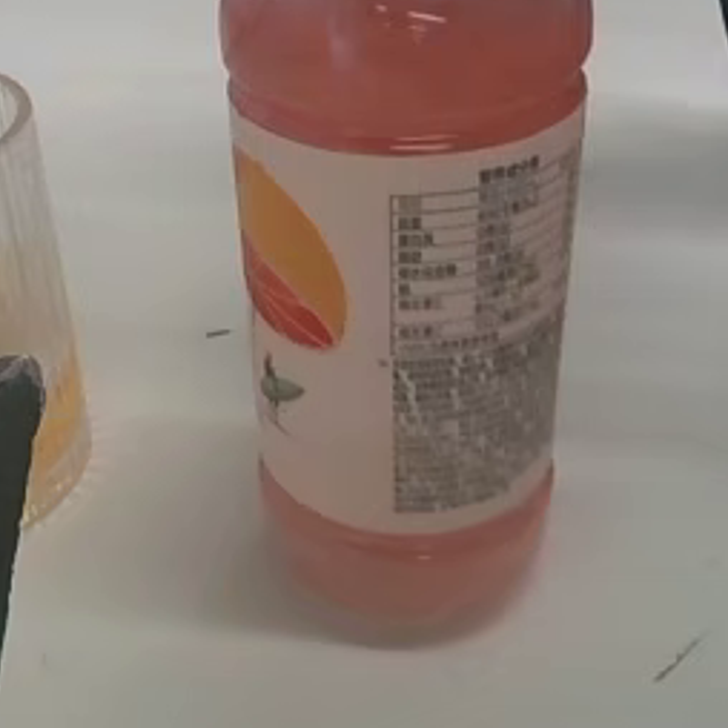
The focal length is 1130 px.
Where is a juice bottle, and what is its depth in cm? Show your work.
Position in the image: (408, 18)
Edges: (233, 110), (583, 110)
Size in pixels = 583 - 233 = 350 px
Actual size ≈ 5.9 cm
Distance from the camera = focal length * actual size / size in pixels = 1130 * 5.9 / 350 = 19.0 cm
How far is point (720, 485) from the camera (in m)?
0.262
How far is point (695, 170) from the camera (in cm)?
38.9
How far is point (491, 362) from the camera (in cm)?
20.5
